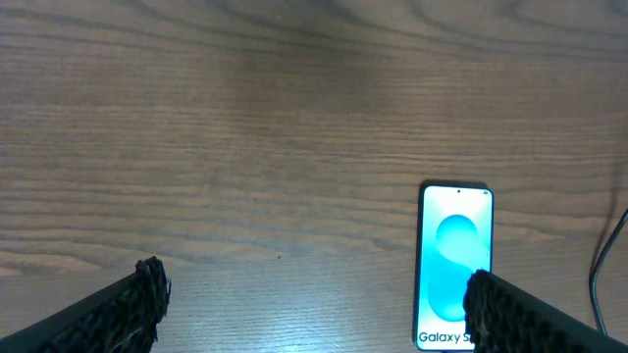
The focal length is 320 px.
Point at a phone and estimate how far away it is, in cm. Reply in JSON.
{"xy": [454, 229], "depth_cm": 30.7}
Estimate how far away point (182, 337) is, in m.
0.28
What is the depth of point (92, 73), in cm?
27.9
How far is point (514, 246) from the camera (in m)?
0.33
